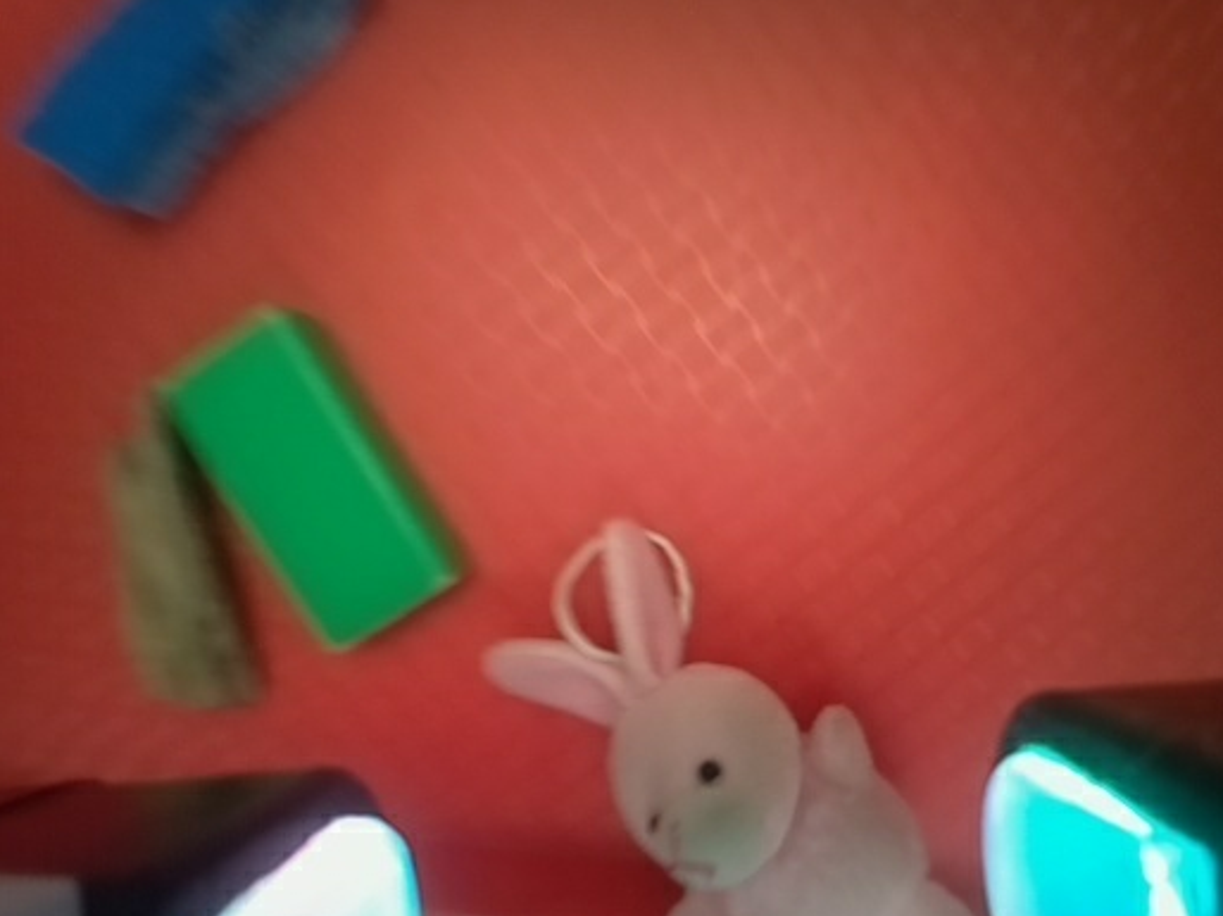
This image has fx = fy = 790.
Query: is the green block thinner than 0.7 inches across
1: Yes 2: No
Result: 2
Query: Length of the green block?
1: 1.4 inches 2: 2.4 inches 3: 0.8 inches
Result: 2
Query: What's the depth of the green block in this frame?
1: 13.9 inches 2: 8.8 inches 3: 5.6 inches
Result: 3
